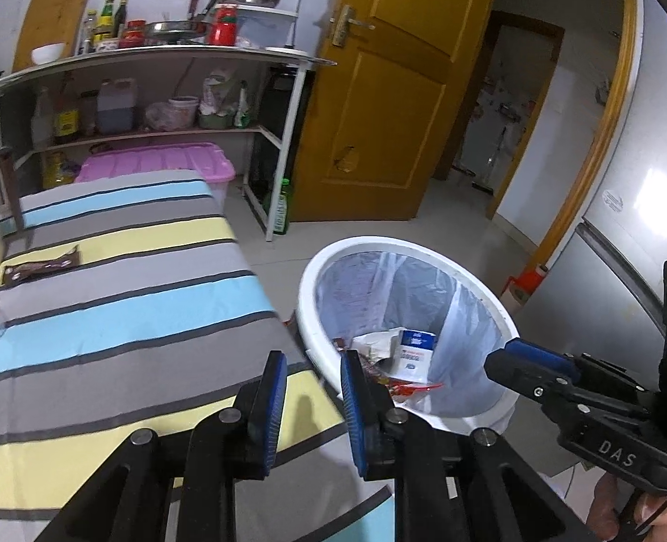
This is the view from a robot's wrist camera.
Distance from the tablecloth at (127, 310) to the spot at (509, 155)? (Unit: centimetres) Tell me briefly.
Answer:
Straight-line distance, the spot at (509, 155) to the tablecloth at (127, 310): 385.9cm.
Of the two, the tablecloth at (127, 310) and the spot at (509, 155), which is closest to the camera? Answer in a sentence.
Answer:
Of the tablecloth at (127, 310) and the spot at (509, 155), the lower depth value goes to the tablecloth at (127, 310).
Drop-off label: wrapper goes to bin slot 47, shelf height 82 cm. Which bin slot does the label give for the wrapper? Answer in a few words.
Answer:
Bin slot 47
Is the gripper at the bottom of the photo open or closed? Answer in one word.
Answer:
Open
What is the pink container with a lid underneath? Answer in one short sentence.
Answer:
The pink container is under the shelves of the metal rack.
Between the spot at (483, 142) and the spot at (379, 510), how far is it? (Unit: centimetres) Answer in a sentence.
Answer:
The vector from the spot at (379, 510) to the spot at (483, 142) has a length of 357.0cm.
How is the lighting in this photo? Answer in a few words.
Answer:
Fairly bright indoor light
